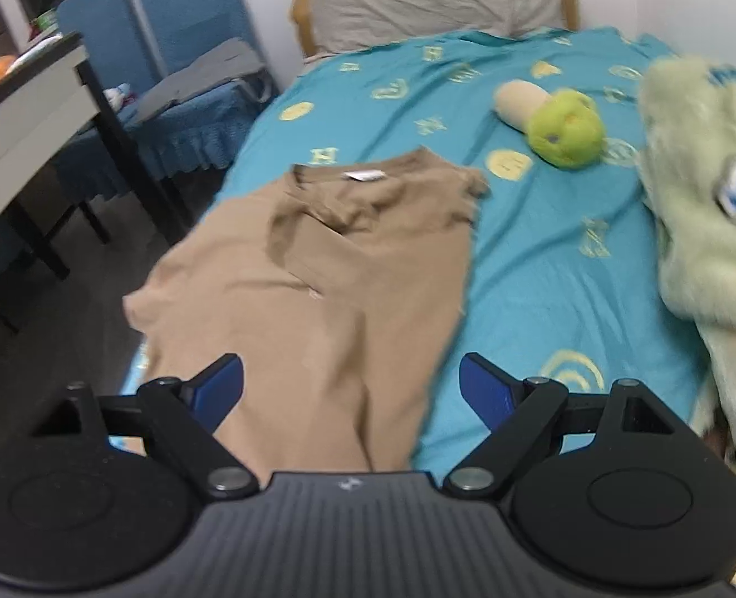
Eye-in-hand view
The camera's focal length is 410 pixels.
Operator: Camera-to-pixel (74, 1) range? Report lengths in cm. Tell me briefly.
Robot: Roughly 93.9 centimeters.
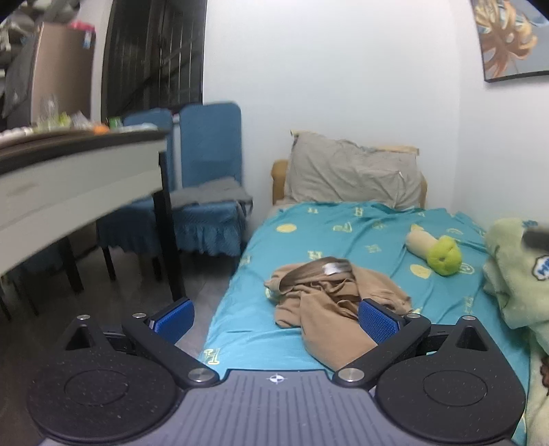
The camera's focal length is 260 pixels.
Operator: Camera-to-white table at (69, 171) range? Report lengths in cm. Tell me briefly.
Robot: Roughly 37.8 centimeters.
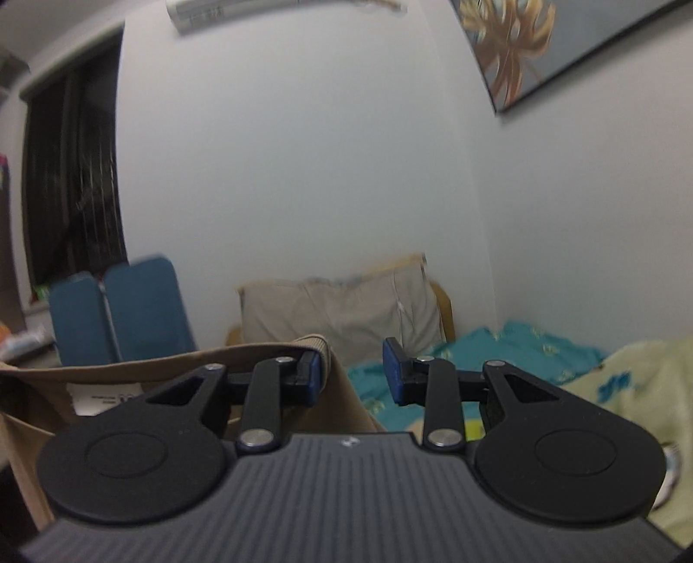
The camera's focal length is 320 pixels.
Operator: Camera-to-pillow at (342, 307) range? Report lengths in cm. Tell me briefly.
Robot: Roughly 107.4 centimeters.
